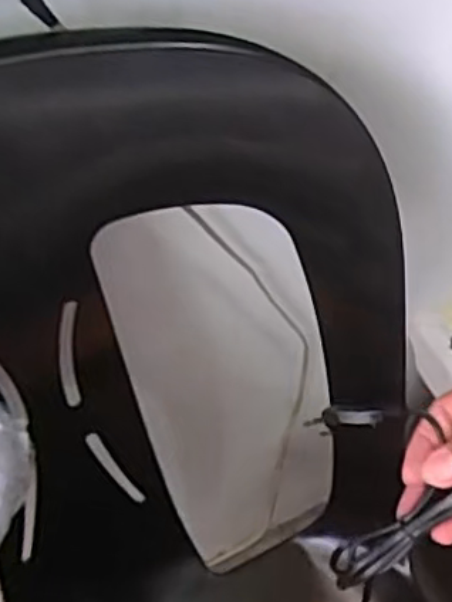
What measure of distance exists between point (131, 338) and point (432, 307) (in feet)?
1.07

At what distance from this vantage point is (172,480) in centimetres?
86.9

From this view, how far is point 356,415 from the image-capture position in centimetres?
48.9

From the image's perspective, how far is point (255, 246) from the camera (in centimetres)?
61.0

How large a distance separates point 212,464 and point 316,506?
216 millimetres

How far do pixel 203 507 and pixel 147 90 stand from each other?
62.3cm

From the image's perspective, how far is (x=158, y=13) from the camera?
18.67 inches

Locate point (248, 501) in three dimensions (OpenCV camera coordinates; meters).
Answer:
(0.028, 0.229, 0.984)

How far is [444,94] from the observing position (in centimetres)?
64.9

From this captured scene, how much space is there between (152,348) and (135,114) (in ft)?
0.89

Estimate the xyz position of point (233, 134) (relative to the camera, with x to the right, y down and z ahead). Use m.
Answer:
(0.005, -0.097, 0.480)

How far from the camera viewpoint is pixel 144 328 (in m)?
0.66

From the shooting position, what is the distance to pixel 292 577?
0.60 meters

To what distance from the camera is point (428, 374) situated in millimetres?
845

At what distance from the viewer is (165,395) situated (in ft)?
2.48

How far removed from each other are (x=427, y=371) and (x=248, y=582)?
1.109 feet

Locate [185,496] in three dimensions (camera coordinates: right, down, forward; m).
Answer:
(-0.040, 0.206, 0.918)
